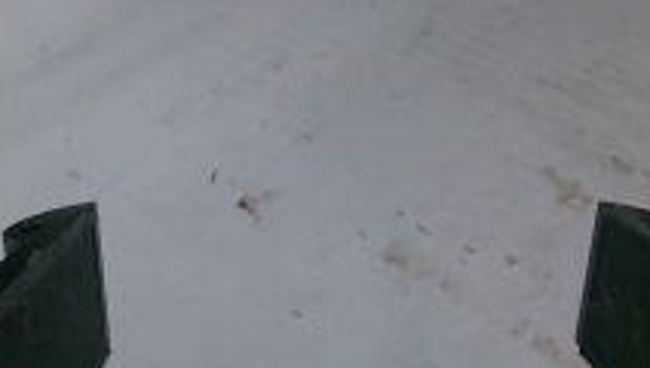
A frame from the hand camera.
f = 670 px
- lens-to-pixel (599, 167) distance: 0.26 metres
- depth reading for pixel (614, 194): 0.25 metres
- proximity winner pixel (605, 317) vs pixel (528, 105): pixel (605, 317)
